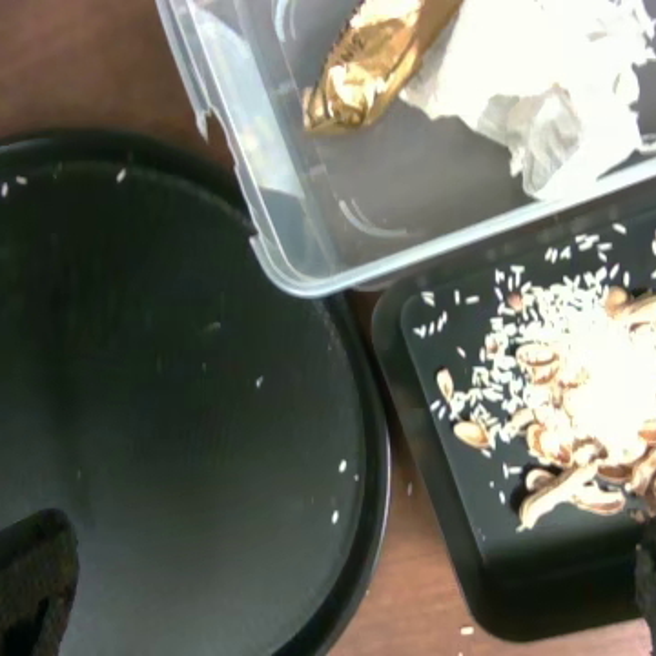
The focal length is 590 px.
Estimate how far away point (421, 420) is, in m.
0.317
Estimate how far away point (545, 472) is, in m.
0.309
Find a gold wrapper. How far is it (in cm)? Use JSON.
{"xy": [389, 35], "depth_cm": 28.0}
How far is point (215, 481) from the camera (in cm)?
34.6
